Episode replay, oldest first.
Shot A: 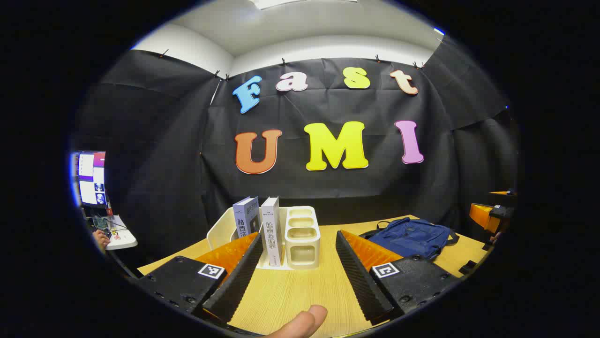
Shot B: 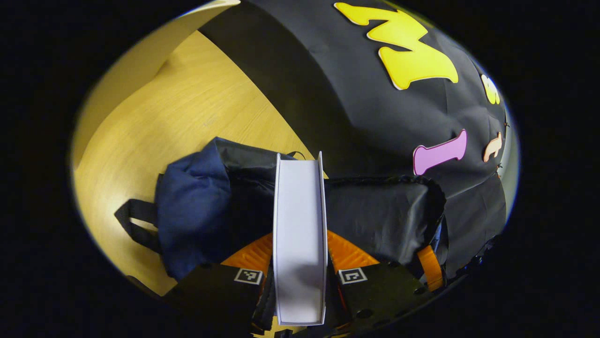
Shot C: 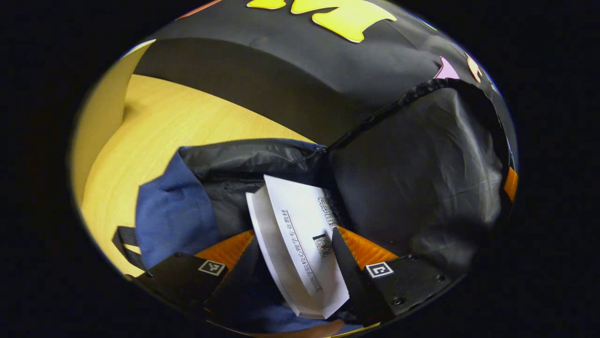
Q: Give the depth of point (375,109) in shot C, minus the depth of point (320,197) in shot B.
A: 21.0 centimetres
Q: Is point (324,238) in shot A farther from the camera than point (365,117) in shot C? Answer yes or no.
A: Yes
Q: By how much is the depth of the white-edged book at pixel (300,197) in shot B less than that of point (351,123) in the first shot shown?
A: 64.3 centimetres
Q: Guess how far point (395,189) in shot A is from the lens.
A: 70.8 centimetres
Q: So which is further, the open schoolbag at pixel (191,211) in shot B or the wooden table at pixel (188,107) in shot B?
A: The wooden table
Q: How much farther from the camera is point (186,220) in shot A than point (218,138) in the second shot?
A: 54.4 centimetres
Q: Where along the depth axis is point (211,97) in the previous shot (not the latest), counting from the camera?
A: 21.0 centimetres
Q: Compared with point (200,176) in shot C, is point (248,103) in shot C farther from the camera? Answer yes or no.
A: Yes
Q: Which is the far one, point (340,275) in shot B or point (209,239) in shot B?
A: Point (209,239) in shot B
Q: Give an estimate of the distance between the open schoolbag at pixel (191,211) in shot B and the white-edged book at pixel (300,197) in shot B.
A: 12.4 centimetres
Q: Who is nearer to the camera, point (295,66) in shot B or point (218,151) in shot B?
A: Point (218,151) in shot B
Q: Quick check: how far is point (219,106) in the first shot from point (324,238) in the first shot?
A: 118.0 centimetres
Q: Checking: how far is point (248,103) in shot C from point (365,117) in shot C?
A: 31.6 centimetres
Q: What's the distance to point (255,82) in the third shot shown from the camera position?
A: 28.7 centimetres
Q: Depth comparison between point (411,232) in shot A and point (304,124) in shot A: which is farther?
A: Point (304,124) in shot A
